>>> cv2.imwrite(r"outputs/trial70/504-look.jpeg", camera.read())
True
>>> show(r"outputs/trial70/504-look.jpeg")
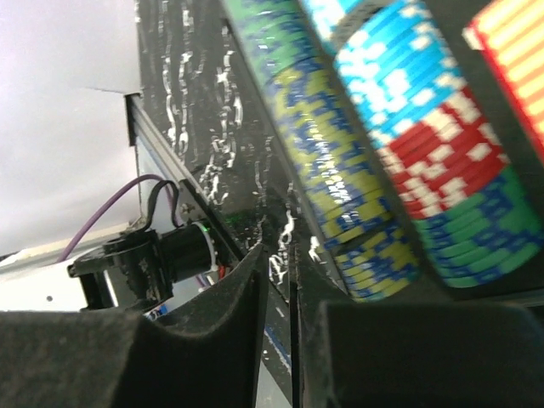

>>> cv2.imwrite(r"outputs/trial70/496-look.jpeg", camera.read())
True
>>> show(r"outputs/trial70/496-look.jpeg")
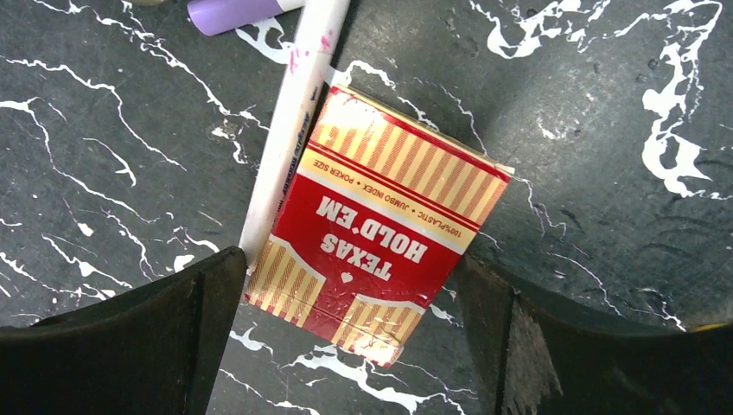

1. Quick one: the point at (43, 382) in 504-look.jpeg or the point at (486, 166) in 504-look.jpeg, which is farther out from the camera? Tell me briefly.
The point at (486, 166) in 504-look.jpeg, I'd say.
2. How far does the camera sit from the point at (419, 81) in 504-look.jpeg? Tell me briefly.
The point at (419, 81) in 504-look.jpeg sits about 11.3 cm away.
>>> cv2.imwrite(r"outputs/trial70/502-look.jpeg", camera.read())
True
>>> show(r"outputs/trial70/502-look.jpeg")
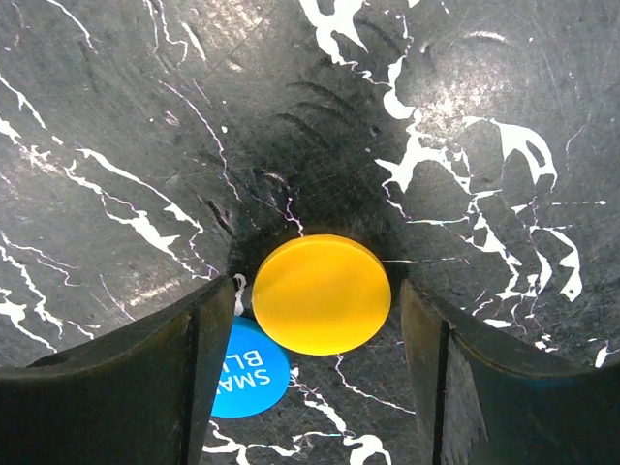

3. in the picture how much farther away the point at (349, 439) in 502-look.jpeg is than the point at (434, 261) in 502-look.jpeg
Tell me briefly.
That's about 4.3 cm.
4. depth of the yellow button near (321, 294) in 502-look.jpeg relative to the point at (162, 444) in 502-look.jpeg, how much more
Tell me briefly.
by 5.5 cm
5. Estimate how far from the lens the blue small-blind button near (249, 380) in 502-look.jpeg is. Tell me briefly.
16.8 cm from the camera.
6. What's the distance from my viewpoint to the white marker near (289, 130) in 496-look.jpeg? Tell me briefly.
13.1 cm or so.
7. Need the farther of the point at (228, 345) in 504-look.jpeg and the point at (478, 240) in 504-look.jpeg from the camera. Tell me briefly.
The point at (478, 240) in 504-look.jpeg, by depth.
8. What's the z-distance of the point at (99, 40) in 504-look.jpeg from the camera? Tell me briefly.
Its depth is about 54.0 cm.
